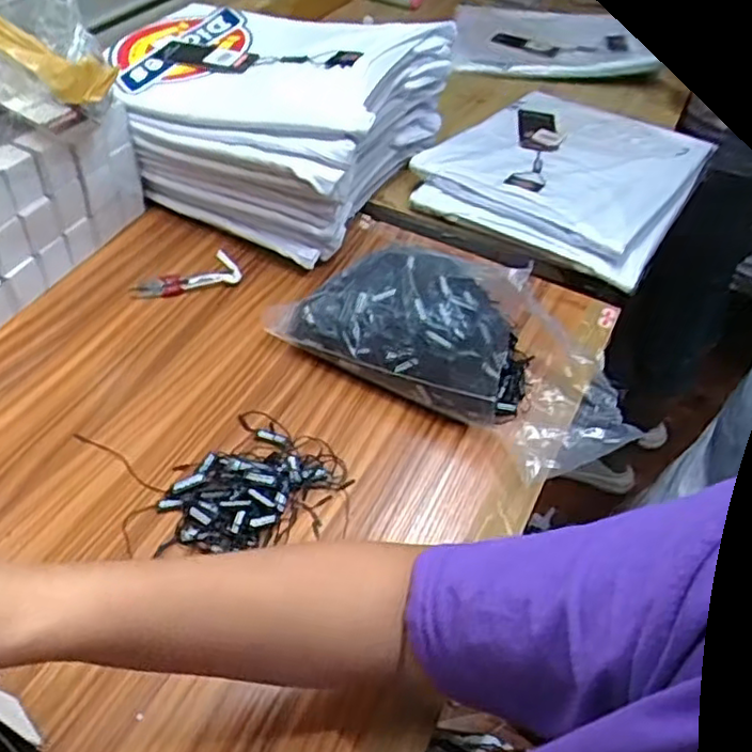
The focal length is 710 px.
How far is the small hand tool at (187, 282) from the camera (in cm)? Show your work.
Edge pixels: (141, 298), (233, 260)
Real size across the view ≈ 10.2 cm
Size in the image = √((233 - 141)² + (298 - 260)²) = 100 px
Depth = focal length × real size / size in the image = 710 × 10.2 / 100 = 72.4 cm
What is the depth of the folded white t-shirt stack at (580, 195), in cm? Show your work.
Edge pixels: (411, 158), (650, 255)
Real size across the view ≈ 31.8 cm
Size in the image = √((650 - 411)² + (255 - 158)²) = 258 px
Depth = focal length × real size / size in the image = 710 × 31.8 / 258 = 87.5 cm
